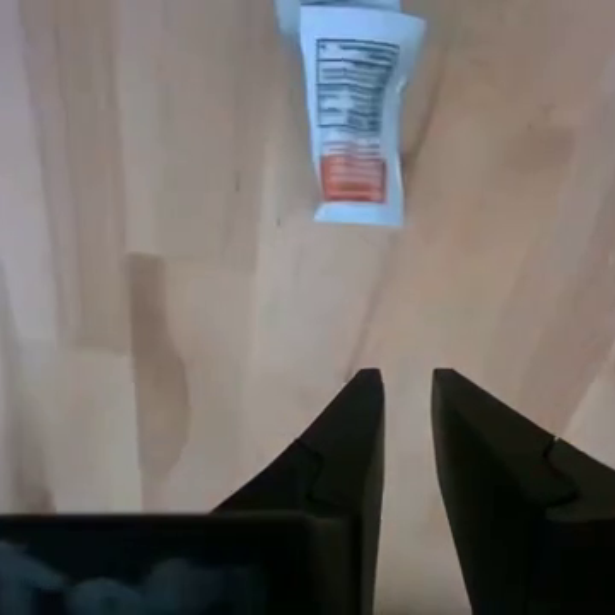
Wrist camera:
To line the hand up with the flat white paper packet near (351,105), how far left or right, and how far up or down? 0.6in to the left, then 2.1in up
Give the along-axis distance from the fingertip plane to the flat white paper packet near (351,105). 2.8in
